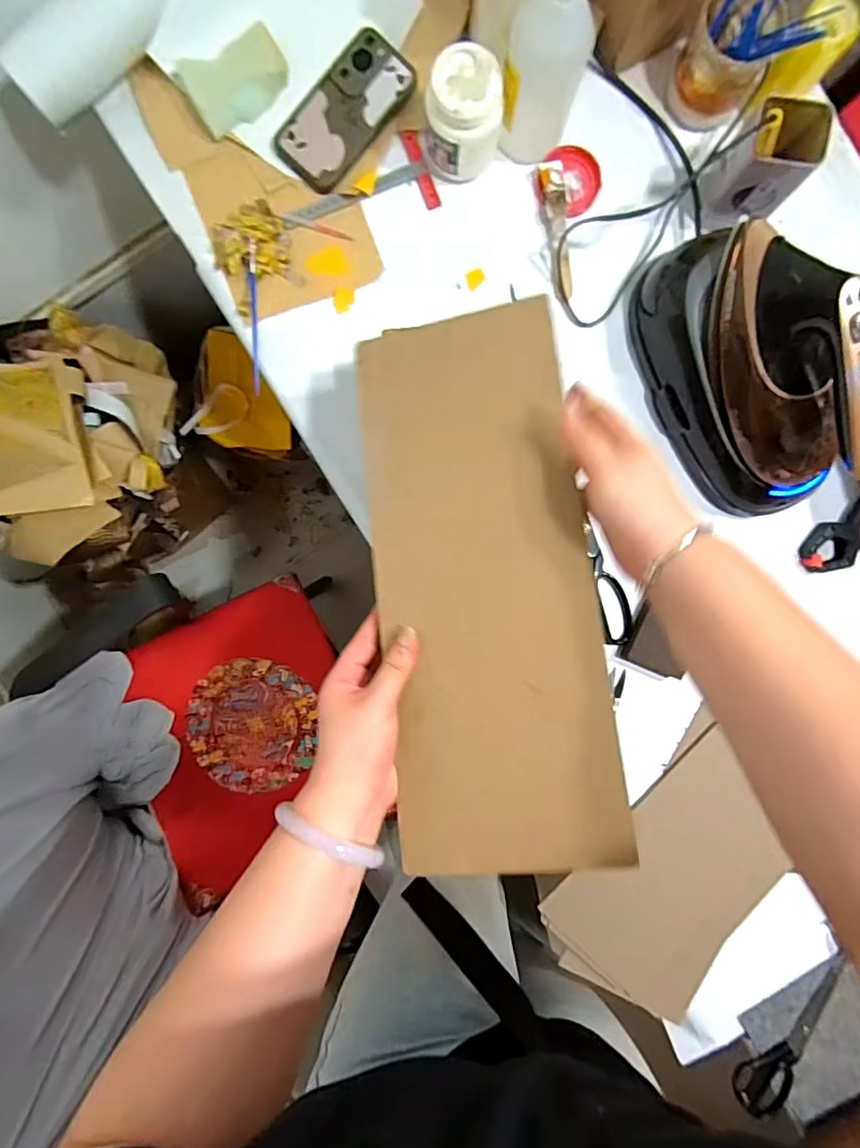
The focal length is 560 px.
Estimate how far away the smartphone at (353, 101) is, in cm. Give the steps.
Opposite edges: (397, 50), (294, 173)
Actual span across the view ≈ 17.3 cm
Apparent span = √((397 − 294)² + (173 − 50)²) = 160 px
Distance = focal length × actual span ÷ apparent span = 560 × 17.3 ÷ 160 = 60.5 cm
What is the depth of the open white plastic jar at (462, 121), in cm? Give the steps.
Opposite edges: (466, 41), (460, 183)
Actual span across the view ≈ 14.6 cm
Apparent span = √((466 − 460)² + (183 − 41)²) = 142 px
Distance = focal length × actual span ÷ apparent span = 560 × 14.6 ÷ 142 = 57.6 cm
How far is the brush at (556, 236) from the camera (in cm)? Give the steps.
Opposite edges: (545, 164), (569, 307)
Actual span across the view ≈ 16.0 cm
Apparent span = √((569 − 545)² + (307 − 164)²) = 145 px
Distance = focal length × actual span ÷ apparent span = 560 × 16.0 ÷ 145 = 61.8 cm
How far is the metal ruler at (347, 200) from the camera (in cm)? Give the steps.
Opposite edges: (284, 226), (423, 166)
Actual span across the view ≈ 16.7 cm
Apparent span = √((423 − 284)² + (226 − 166)²) = 151 px
Distance = focal length × actual span ÷ apparent span = 560 × 16.7 ÷ 151 = 61.9 cm
